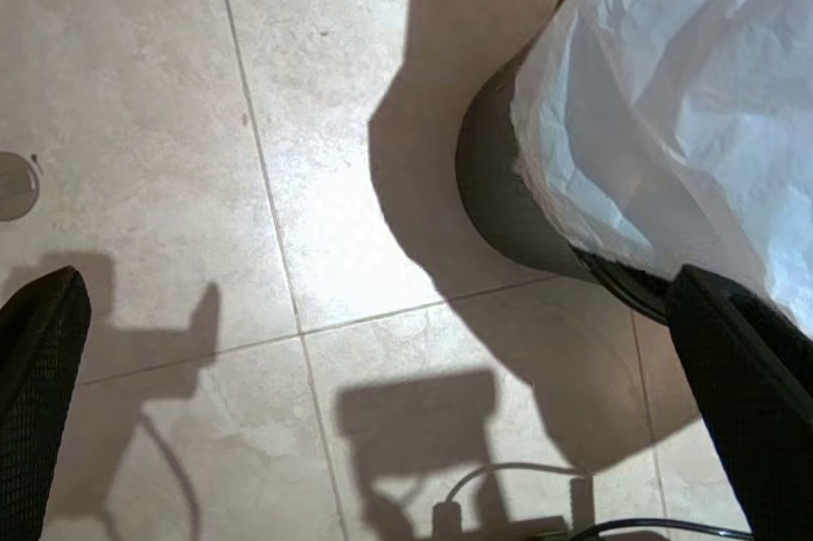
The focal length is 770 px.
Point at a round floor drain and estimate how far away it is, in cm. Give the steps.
Pixel: (6, 178)
Edge pixels: (3, 152), (3, 220)
Size in the image = 220 − 152 = 68 px
True size ≈ 5.8 cm
Distance = focal length × true size ÷ size in the image = 770 × 5.8 ÷ 68 = 65.7 cm
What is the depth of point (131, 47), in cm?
65.0
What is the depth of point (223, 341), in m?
0.686
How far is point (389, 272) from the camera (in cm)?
69.2
